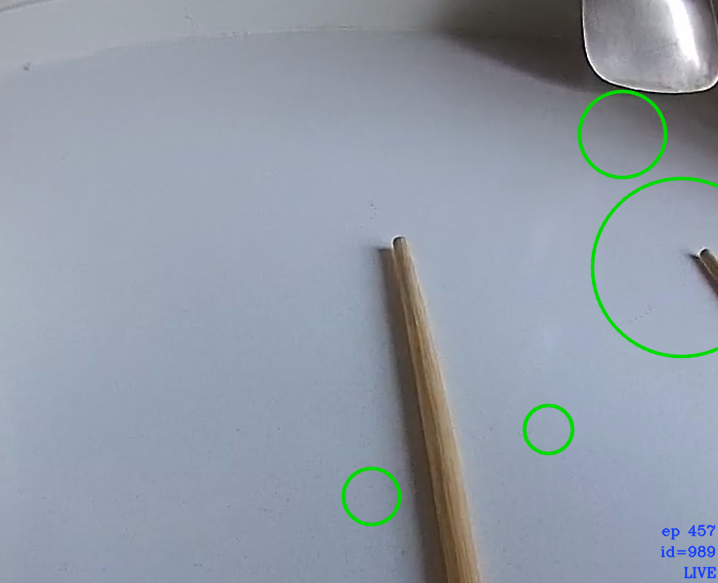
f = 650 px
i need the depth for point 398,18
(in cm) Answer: 35.8 cm or so.
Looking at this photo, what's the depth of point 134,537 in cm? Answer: 12.2 cm from the camera.
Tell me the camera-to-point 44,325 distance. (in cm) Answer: Close to 16.8 cm.
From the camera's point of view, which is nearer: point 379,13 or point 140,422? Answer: Point 140,422 is closer to the camera.
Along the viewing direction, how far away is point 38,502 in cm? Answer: I'd estimate 12.6 cm.
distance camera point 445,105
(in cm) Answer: It's 28.4 cm away.
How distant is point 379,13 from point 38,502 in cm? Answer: Just about 32.0 cm.
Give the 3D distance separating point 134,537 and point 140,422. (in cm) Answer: About 3.1 cm, straight-line.
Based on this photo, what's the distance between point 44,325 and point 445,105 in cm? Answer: ~19.5 cm
